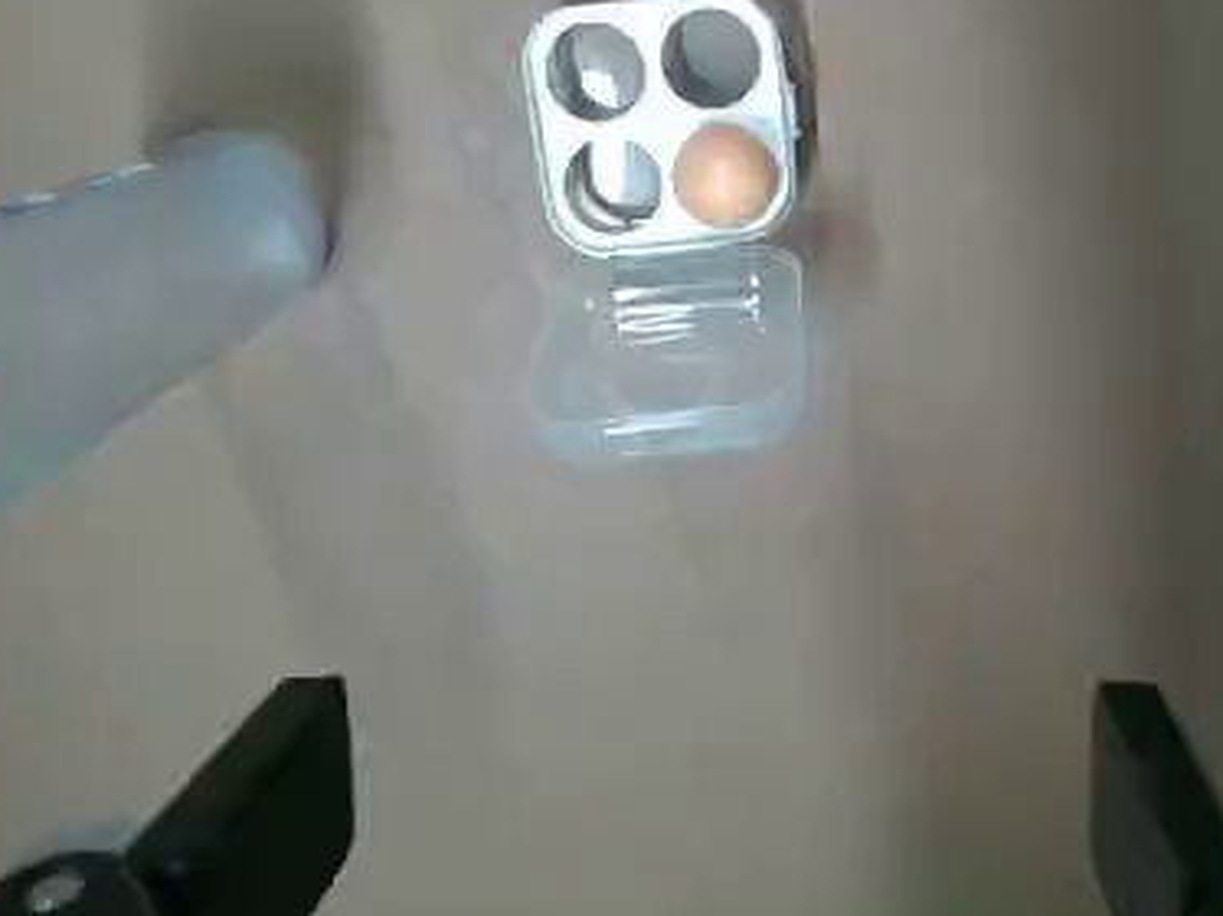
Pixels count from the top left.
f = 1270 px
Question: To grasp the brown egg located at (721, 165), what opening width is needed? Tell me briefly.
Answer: That'd be about 0.040 m.

